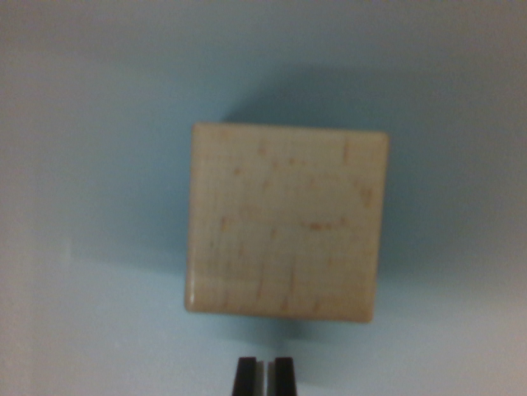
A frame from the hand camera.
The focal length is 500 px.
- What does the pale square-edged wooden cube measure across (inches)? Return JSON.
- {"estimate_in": 1.7}
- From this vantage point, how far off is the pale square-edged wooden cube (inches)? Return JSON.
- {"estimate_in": 4.5}
